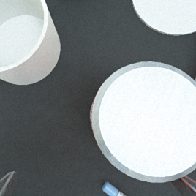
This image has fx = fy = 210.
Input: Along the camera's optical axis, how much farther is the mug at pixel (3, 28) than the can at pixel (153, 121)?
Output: About 117 mm
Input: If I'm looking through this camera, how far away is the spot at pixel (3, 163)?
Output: About 233 mm
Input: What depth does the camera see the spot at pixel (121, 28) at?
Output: About 250 mm
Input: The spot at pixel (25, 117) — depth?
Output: About 237 mm
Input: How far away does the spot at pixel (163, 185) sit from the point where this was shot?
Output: About 241 mm
